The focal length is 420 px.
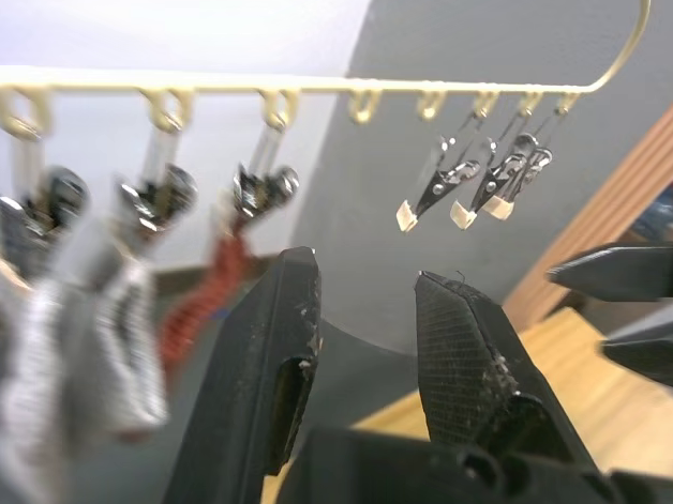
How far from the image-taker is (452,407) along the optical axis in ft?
0.240

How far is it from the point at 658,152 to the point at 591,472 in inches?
18.32

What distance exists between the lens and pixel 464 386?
71 millimetres

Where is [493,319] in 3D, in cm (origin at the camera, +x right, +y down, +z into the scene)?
(2.9, 1.2, 7.7)

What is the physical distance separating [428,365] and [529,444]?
0.025m

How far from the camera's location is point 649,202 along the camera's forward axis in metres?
0.423

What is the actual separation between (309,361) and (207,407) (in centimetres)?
1.6

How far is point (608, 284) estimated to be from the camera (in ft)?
0.635

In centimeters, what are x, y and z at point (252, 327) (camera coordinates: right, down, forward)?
(-1.3, 1.2, 6.6)

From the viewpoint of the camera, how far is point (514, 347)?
0.231 ft

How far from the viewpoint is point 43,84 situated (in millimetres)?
140

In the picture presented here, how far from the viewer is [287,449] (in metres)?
0.066

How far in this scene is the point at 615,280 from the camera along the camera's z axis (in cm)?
19.2

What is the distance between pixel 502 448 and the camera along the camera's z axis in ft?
0.209

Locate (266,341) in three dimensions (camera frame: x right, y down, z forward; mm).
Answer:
(-11, 14, 64)

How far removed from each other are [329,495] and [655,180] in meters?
0.496

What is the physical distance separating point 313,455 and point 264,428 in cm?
1.1
